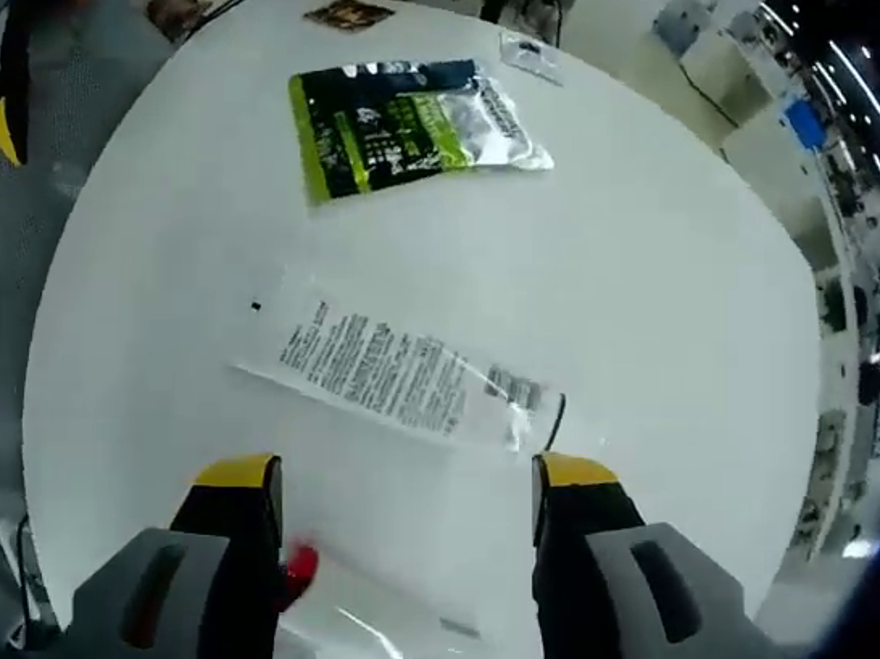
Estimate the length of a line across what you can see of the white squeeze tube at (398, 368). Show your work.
Actual size ~ 4.1 cm
Endpoints: (378, 421), (413, 332)
Size in the image = sqrt((413 - 378)**2 + (421 - 332)**2) = 96 px
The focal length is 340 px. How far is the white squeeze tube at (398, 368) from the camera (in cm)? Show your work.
Depth = focal length * actual size / size in the image = 340 * 4.1 / 96 = 14.5 cm
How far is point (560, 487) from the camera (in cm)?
7.8
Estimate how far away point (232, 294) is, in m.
0.16
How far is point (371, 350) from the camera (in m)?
0.14
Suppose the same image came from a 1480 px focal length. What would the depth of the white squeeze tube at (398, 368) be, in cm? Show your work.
Depth = focal length * actual size / size in the image = 1480 * 4.1 / 96 = 63.2 cm
